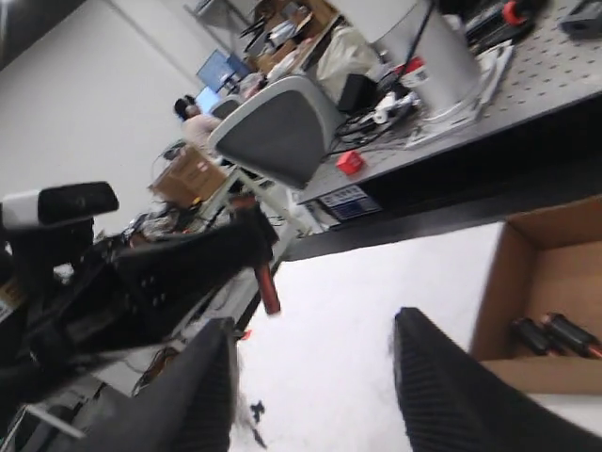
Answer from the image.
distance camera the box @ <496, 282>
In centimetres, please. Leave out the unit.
41.6
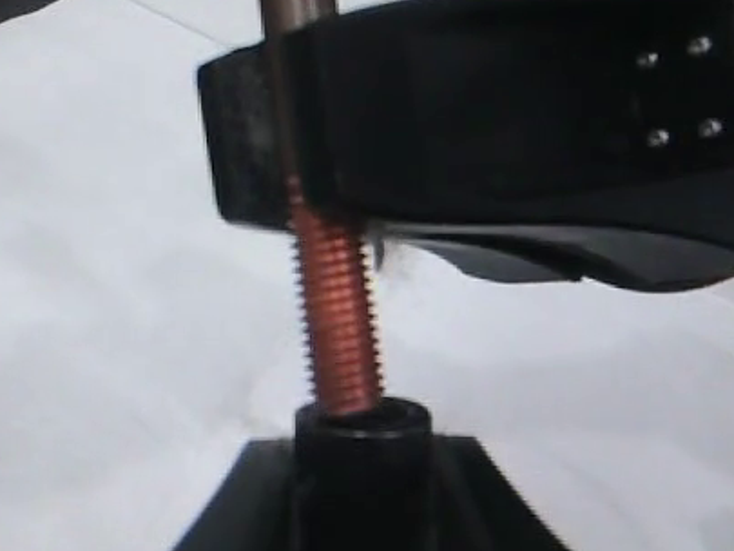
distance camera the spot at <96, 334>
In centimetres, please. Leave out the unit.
45.5
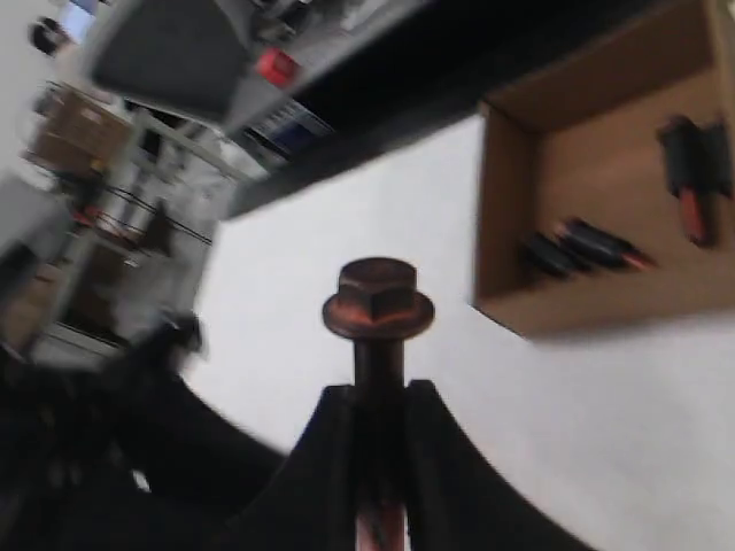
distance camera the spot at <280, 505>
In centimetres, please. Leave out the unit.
7.6
